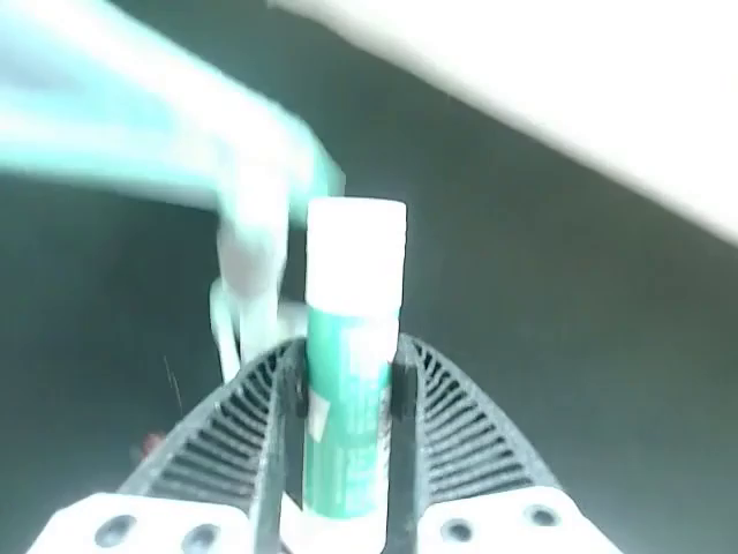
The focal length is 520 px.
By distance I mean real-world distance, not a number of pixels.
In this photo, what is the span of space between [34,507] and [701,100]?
44.6 centimetres

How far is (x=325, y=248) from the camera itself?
12.5 centimetres

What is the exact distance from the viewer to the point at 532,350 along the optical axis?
32.9cm

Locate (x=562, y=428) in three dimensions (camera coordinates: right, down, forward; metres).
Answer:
(0.115, 0.093, 0.305)

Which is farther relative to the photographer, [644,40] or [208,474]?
[644,40]

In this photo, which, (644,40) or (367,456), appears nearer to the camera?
(367,456)

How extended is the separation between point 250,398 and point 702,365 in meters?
0.334

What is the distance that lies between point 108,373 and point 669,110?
0.387 m

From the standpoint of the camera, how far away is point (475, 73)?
1.349 ft

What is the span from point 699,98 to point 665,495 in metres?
0.246

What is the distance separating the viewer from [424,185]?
0.391 meters

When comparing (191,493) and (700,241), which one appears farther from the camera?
(700,241)

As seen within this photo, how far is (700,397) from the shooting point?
327 millimetres

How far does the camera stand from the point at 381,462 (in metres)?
0.134

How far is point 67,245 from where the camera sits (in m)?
0.325

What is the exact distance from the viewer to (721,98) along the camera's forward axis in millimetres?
333

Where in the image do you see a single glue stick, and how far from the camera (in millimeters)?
[354, 266], 123 millimeters

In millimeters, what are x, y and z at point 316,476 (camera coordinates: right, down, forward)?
(-12, 52, 133)
